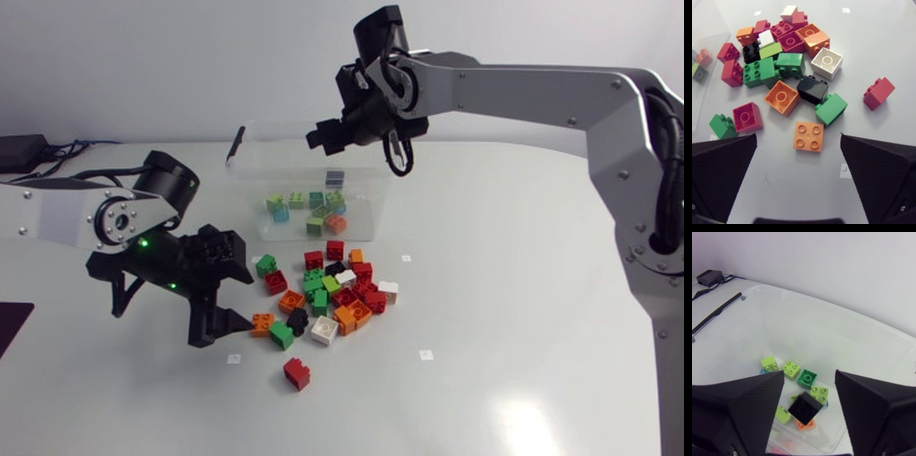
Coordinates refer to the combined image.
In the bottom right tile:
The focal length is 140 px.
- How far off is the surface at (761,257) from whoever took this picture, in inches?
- 20.1 inches
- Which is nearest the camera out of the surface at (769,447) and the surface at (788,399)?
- The surface at (769,447)
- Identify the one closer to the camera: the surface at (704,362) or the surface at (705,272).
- The surface at (704,362)
